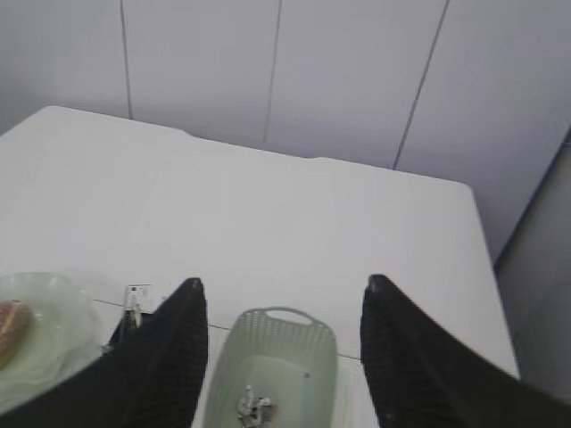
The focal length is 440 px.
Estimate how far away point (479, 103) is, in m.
1.091
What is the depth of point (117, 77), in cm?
124.7
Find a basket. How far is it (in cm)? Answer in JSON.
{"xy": [272, 369], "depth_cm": 67.7}
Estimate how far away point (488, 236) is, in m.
1.315
